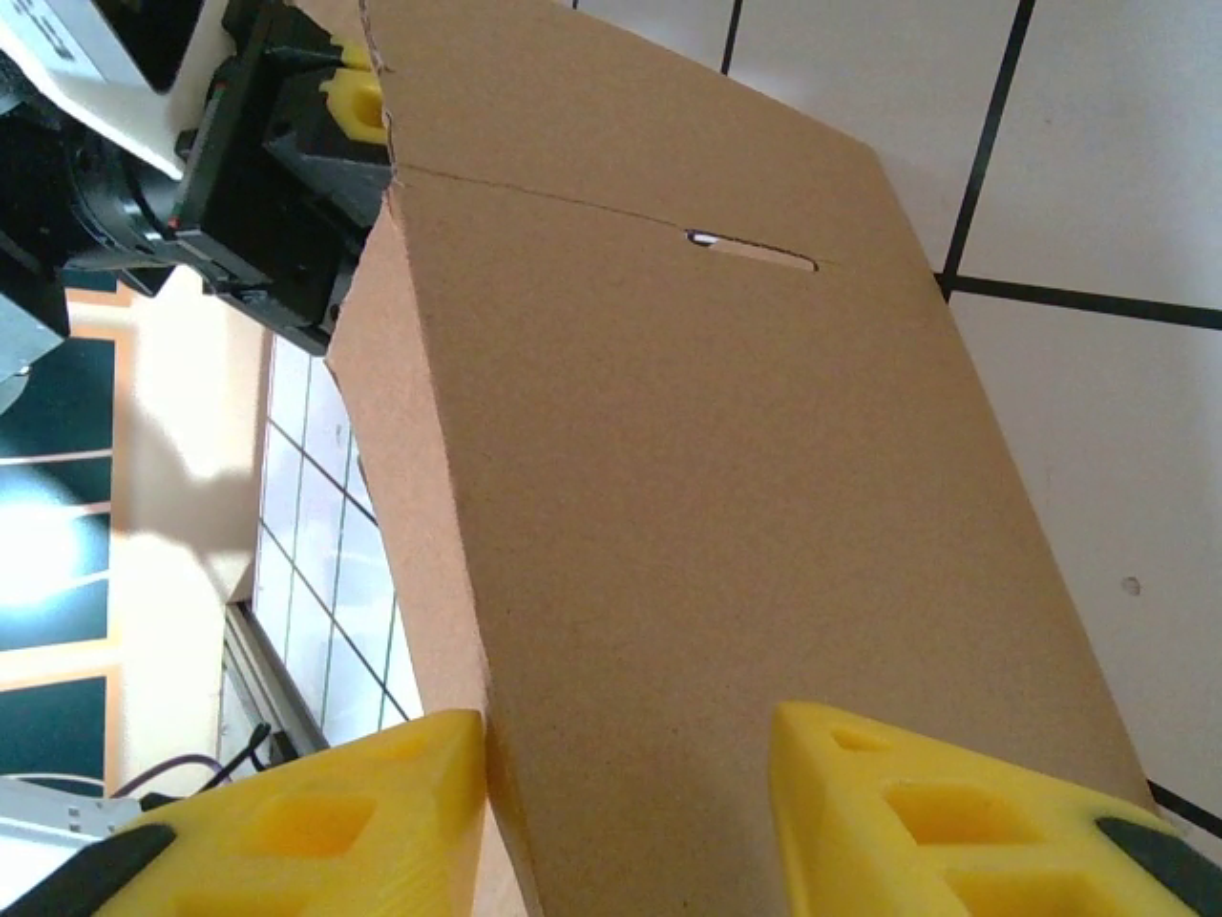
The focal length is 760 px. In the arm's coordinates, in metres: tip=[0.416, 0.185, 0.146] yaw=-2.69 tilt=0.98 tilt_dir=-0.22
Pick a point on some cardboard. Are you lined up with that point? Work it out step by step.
Cardboard: pixel (694, 486)
Spot straight below the gripper: (627, 745)
Gap right in the picture ≈ -0.011 m, after correcting for the viewing angle (in raw pixels, the point is right of the landing spot)
Gap up in the picture ≈ 0.033 m
Picture right, in the arm's axes = (cos(yaw), sin(yaw)) = (cos(-2.69), sin(-2.69)) = (-0.900, -0.436)
Picture up, in the arm's axes = (-sin(yaw), cos(yaw)) = (0.436, -0.900)
Move = gap right · picture right + gap up · picture up = -0.011 · (-0.900, -0.436) + 0.033 · (0.436, -0.900) = (0.024, -0.025) m
Target = tip + move = (0.416, 0.185) + (0.024, -0.025) = (0.440, 0.160) m
Length of the move = √(0.024² + (-0.025)²) = 0.035 m
Lined up (within 0.02 m)? 0.035 ≥ 0.02, so no
